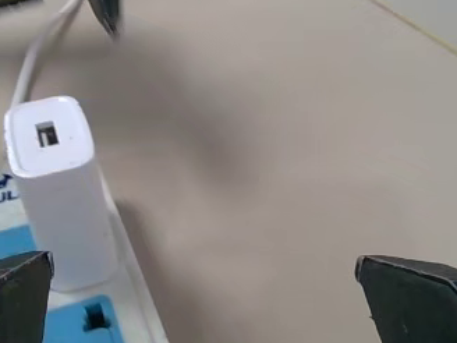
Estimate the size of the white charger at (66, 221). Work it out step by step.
Real size: about 6.1 cm
Edge pixels: (39, 100), (81, 288)
Apparent size = sqrt((81 - 39)^2 + (288 - 100)^2) = 193 px
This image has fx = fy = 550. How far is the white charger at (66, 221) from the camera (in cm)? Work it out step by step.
Depth = focal length * real size / apparent size = 550 * 6.1 / 193 = 17.4 cm
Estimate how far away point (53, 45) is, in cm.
35.3
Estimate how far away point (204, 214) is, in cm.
23.6
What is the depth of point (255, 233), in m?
0.226
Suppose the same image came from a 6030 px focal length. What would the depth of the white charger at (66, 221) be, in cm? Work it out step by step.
Depth = focal length * real size / apparent size = 6030 * 6.1 / 193 = 190.6 cm
